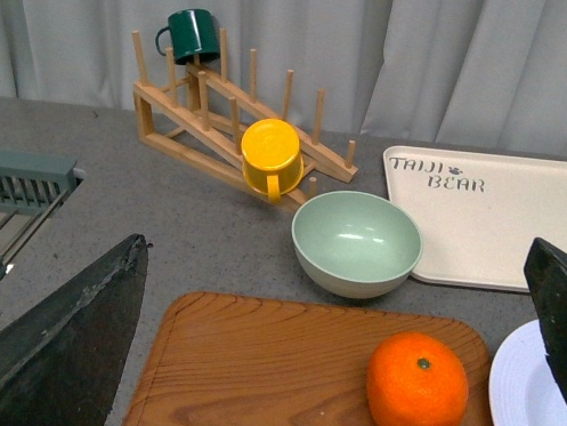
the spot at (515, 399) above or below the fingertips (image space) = below
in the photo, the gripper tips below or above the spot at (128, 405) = above
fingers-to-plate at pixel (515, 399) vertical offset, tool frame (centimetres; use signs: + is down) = 28
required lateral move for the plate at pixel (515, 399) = right
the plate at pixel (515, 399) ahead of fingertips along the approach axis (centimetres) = 14
